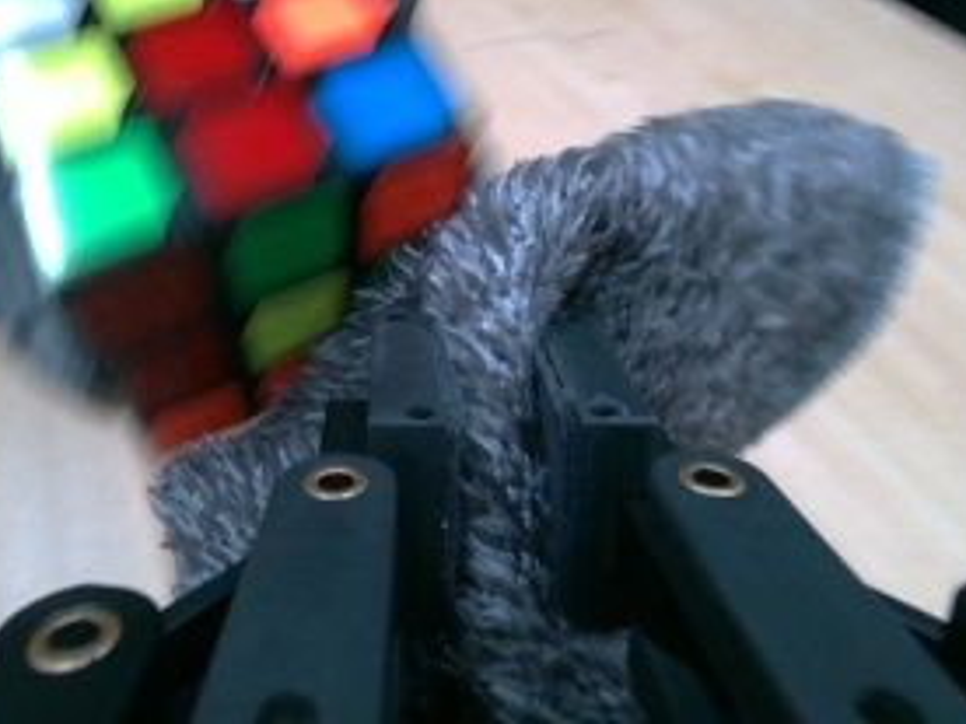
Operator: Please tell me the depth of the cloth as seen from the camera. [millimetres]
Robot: around 101 mm
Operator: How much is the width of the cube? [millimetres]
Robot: around 17 mm
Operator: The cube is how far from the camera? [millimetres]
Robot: around 93 mm
